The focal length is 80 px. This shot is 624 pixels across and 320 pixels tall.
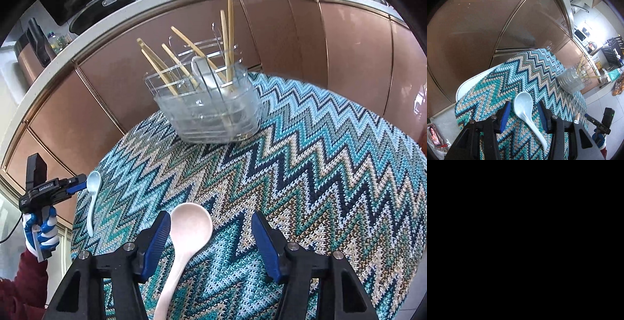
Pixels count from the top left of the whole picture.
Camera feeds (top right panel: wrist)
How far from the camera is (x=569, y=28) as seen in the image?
1.532 ft

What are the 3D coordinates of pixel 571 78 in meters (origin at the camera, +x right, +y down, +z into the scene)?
(0.186, -0.015, 0.257)

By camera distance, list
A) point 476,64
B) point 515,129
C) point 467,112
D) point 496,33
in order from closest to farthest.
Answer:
point 467,112 → point 515,129 → point 496,33 → point 476,64

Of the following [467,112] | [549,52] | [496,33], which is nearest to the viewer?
[467,112]

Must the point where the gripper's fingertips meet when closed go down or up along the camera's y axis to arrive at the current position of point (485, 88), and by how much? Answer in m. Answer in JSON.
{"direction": "up", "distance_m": 0.023}

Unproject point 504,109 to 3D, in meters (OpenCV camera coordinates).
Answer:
(-0.026, 0.035, 0.095)

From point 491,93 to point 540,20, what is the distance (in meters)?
0.335

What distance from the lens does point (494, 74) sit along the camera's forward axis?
0.151 meters

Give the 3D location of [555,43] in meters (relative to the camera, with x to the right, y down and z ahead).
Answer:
(0.314, -0.399, 0.650)

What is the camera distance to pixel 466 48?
0.497 ft

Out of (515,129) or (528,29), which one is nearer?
(515,129)

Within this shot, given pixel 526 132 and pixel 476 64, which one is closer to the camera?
pixel 526 132

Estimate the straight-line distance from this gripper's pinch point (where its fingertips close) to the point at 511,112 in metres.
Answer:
0.031

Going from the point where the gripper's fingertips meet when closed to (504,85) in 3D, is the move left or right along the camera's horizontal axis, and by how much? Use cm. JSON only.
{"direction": "left", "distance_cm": 4.0}

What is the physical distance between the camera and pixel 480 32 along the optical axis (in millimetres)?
144

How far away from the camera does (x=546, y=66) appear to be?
323 mm

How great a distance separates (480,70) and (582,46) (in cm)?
132.8

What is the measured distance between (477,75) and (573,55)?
1.295 metres

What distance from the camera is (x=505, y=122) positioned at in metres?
0.081

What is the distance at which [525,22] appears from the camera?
0.692 feet

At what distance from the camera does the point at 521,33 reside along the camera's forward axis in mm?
263

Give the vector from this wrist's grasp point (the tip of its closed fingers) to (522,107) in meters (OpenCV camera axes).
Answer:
(-0.003, 0.011, 0.005)

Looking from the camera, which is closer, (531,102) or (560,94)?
(531,102)

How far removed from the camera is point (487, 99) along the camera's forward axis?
4.64 inches

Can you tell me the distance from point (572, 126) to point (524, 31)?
332 millimetres

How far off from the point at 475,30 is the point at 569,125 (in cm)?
26.0

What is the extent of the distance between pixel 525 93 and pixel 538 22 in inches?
11.94
